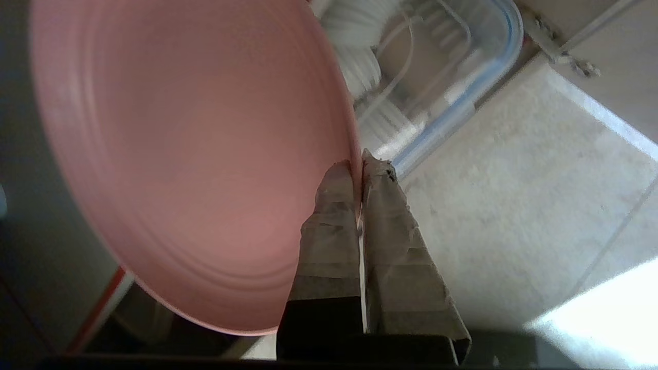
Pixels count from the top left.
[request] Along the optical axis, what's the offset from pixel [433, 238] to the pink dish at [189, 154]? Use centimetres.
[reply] -47.5cm
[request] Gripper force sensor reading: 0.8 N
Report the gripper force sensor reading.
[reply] 0.8 N
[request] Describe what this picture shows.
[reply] A gripper with tape-wrapped fingers holds a pink plate by its rim, with a clear plastic container holding white items behind it and a light tiled surface to the right.
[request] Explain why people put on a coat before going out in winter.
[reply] A coat traps body heat and helps keep them warm in the cold.
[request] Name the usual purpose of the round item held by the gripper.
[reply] Serving or holding food
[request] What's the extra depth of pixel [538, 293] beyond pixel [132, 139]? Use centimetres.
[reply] 42.5cm
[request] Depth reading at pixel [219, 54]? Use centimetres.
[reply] 16.7cm
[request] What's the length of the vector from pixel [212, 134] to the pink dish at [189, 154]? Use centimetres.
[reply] 2.1cm
